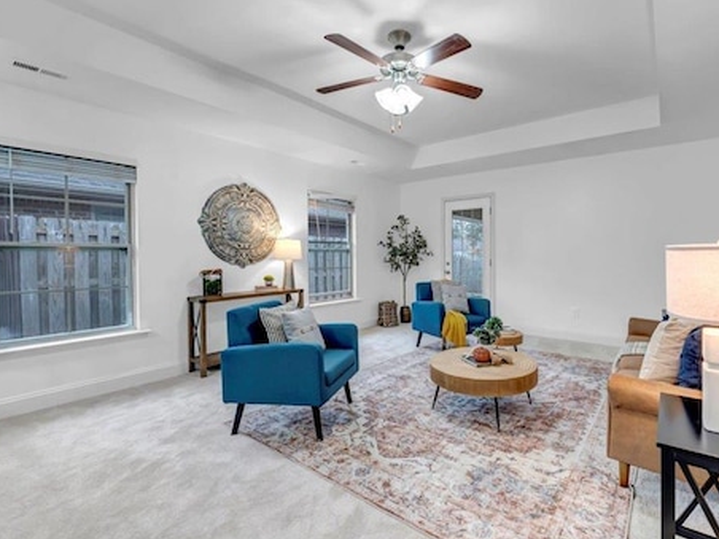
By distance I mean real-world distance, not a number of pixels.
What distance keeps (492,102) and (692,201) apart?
259 cm

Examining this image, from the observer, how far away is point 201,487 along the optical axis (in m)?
2.22

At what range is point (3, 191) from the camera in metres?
3.42

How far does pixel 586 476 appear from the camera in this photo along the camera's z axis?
6.47 feet

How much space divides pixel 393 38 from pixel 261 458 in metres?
2.82

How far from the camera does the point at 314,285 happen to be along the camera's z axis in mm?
5680

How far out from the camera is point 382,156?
5.12m

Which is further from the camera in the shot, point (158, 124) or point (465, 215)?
point (465, 215)

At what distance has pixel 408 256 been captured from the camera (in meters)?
6.38

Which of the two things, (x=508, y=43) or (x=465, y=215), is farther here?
(x=465, y=215)

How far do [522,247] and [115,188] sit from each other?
4.74m

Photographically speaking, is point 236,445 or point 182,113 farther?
point 182,113

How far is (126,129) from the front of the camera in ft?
12.7

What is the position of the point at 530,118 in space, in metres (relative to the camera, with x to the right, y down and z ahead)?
(1.97, -1.73, 4.18)

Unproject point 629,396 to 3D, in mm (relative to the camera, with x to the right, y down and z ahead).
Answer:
(1265, 594, 1676)

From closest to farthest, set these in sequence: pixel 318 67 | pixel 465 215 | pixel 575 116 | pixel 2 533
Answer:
1. pixel 2 533
2. pixel 318 67
3. pixel 575 116
4. pixel 465 215

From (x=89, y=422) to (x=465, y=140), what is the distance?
474cm

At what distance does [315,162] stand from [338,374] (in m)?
3.41

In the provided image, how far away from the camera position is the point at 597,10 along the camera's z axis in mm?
2183

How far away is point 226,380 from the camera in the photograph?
8.86 feet

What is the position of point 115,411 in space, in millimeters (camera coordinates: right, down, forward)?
(-1832, 1083, 3372)

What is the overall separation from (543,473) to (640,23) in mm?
2834

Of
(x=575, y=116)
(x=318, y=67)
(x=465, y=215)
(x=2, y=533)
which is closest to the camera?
(x=2, y=533)
